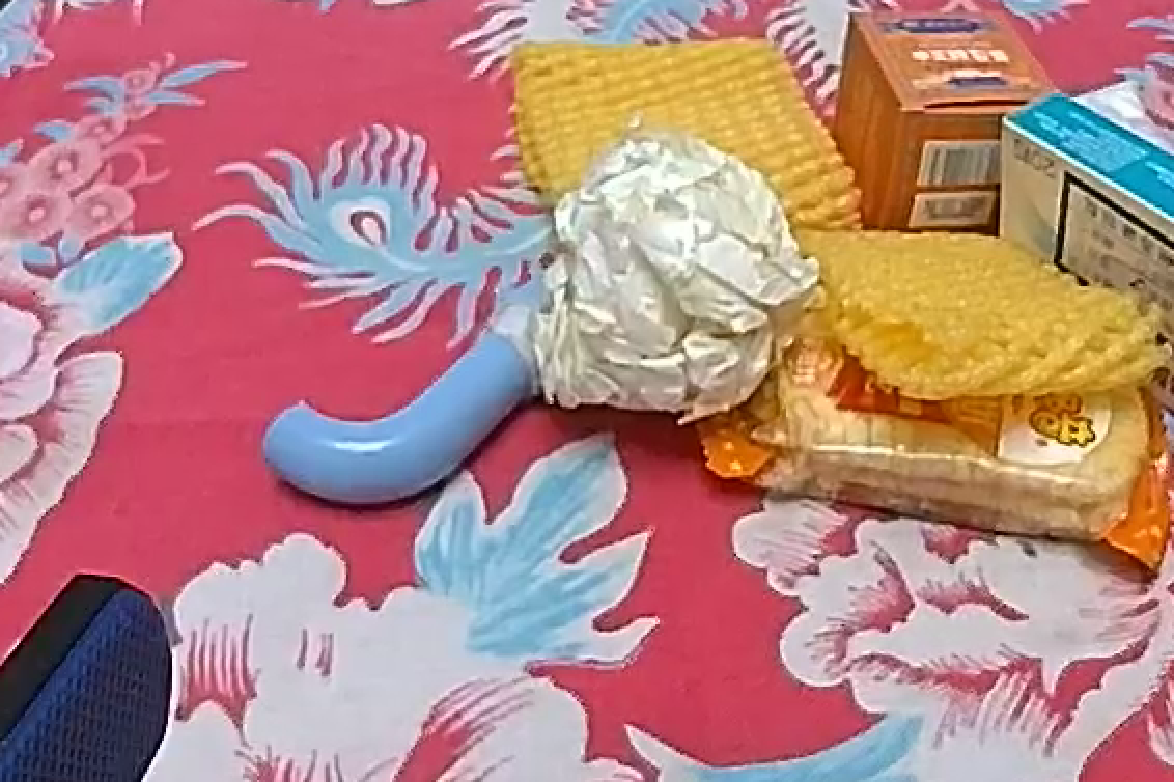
**Relative to the blue curved handle, is steering to the right a move toward or away from it?**
Away from.

**To get the blue curved handle more centred, should the arm rotate the camera a bit right?**
No.

**If you were aiming the camera, would you swing it left or right to put the snack packet at pixel (957,451) dead centre?**
Right.

